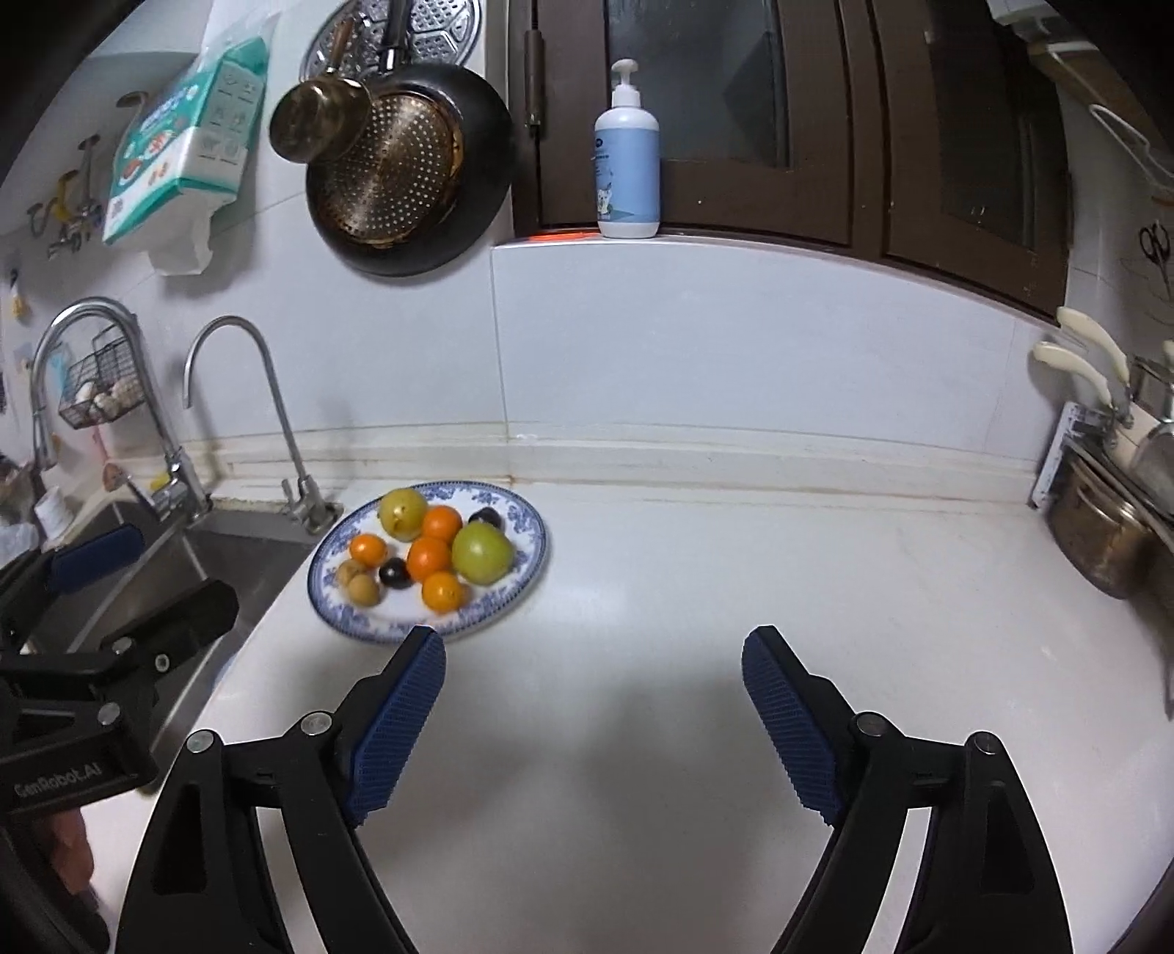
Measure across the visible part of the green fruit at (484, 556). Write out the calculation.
Real size: about 4.8 cm
Opposite edges: (459, 531), (503, 575)
Apparent size = sqrt((503 - 459)^2 + (575 - 531)^2) = 62 px
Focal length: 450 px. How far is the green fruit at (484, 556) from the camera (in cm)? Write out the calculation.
Depth = focal length * real size / apparent size = 450 * 4.8 / 62 = 34.8 cm
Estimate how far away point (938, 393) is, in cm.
38.7
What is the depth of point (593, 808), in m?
0.20
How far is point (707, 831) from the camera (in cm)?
18.9
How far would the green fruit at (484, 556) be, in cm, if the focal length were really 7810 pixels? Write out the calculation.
Depth = focal length * real size / apparent size = 7810 * 4.8 / 62 = 604.6 cm
